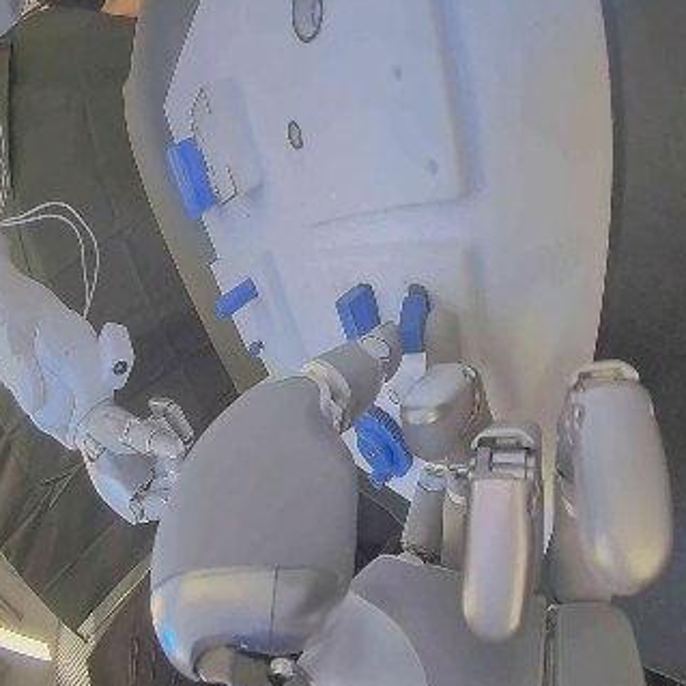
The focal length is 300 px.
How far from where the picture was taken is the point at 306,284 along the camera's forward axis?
218mm

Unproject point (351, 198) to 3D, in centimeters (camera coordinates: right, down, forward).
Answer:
(0.3, -5.5, 13.5)

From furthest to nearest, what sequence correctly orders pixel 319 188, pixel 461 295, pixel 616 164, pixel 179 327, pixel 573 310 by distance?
pixel 179 327 → pixel 319 188 → pixel 461 295 → pixel 573 310 → pixel 616 164

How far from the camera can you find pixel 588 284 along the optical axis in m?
0.076

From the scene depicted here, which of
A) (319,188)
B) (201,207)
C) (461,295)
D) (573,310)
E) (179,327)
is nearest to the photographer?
(573,310)

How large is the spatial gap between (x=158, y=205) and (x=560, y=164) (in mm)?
671

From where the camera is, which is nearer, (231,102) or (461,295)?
(461,295)

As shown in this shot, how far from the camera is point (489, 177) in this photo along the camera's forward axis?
0.293 feet

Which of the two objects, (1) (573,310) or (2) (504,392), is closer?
(1) (573,310)

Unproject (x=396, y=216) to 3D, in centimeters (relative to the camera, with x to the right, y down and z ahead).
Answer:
(2.3, -4.7, 12.9)

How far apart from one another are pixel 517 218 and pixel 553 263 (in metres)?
0.018

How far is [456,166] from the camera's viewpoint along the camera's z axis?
0.297 feet

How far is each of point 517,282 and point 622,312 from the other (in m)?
0.042

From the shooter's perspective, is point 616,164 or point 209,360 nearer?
point 616,164

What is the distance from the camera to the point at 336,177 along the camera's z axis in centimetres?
13.7

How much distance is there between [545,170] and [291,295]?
0.665ft

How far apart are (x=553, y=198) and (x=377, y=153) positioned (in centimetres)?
6.9

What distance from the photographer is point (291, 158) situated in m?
0.157

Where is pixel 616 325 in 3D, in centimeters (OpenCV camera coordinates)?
(9.9, -0.9, 7.7)

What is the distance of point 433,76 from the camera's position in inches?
3.21

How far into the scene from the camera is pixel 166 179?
0.416 meters

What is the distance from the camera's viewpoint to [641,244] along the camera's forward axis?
0.062 m

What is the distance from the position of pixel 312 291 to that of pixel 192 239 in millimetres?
336
